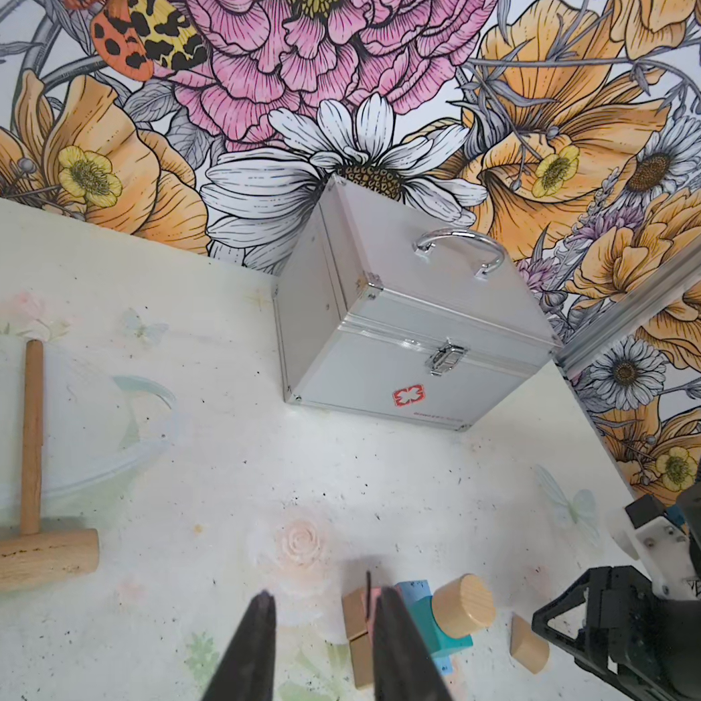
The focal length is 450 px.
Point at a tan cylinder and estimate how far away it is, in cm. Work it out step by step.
Pixel: (461, 601)
Edges: (435, 620), (490, 593)
Size in the image = √((490 - 435)² + (620 - 593)²) = 61 px
Actual size ≈ 3.8 cm
Distance = focal length · actual size / size in the image = 450 · 3.8 / 61 = 28.0 cm
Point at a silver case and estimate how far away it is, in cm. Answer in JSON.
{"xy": [376, 305], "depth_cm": 37.7}
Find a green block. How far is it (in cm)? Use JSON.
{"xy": [448, 643], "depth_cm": 28.9}
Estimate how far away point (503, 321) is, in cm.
43.7
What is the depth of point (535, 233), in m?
0.637
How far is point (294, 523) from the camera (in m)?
0.388
